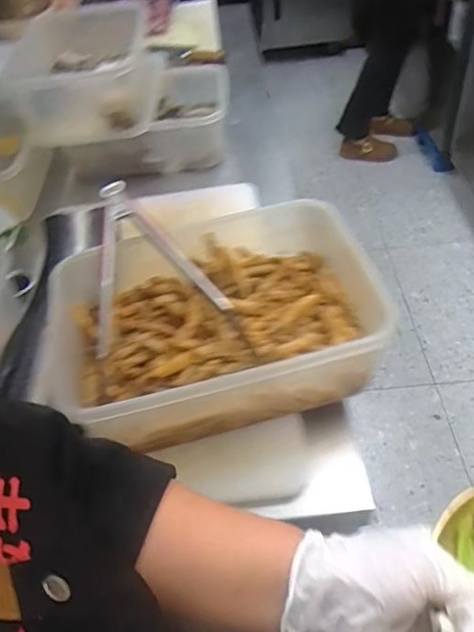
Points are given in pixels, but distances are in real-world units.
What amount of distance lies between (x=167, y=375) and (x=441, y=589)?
359 mm

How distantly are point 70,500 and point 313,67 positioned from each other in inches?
108.23

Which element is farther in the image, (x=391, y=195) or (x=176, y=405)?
(x=391, y=195)

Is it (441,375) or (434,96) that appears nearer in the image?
(441,375)

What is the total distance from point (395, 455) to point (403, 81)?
1.609 metres

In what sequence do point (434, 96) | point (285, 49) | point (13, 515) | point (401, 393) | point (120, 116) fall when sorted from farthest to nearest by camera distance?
point (285, 49)
point (434, 96)
point (401, 393)
point (120, 116)
point (13, 515)

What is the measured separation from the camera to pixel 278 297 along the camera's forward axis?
26.79 inches

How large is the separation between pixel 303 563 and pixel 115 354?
0.364 metres

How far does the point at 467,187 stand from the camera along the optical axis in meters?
2.053

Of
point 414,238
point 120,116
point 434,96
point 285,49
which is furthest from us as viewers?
point 285,49

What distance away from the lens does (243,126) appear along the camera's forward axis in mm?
1086

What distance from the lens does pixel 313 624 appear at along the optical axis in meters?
0.318

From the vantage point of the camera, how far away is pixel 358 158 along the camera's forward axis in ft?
7.496

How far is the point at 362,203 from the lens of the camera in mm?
2041

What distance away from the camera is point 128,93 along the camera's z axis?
838 mm

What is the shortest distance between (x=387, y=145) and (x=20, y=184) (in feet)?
5.913

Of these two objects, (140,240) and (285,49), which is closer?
(140,240)

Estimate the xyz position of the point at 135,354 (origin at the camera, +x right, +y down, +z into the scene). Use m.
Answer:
(-0.118, 0.044, 0.628)

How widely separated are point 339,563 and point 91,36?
1041mm

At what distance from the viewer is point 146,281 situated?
685 mm

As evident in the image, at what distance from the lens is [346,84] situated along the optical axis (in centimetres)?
261.8

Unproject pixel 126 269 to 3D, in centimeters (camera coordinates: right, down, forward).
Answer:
(-13.8, -5.8, 67.3)

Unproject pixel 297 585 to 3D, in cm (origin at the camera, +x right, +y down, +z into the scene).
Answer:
(3.5, 15.7, 31.8)
